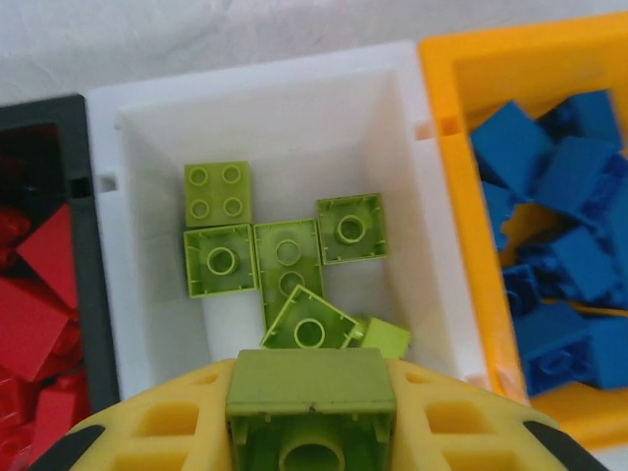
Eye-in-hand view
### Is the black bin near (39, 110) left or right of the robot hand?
left

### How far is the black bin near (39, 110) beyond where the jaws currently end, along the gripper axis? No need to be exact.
roughly 7 cm

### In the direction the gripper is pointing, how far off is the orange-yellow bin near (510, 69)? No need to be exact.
roughly 10 cm

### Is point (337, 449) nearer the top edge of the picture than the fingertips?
no

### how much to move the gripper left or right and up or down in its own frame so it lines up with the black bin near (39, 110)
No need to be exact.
left 9 cm / up 5 cm

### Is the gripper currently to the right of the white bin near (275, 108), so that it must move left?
yes

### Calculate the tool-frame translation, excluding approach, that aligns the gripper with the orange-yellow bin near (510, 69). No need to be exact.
right 8 cm / up 7 cm

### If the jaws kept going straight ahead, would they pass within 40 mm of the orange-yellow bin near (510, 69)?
no

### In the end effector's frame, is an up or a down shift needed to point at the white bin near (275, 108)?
up

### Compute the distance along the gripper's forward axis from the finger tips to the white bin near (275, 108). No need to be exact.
roughly 9 cm

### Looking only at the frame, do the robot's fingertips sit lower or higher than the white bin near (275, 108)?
lower

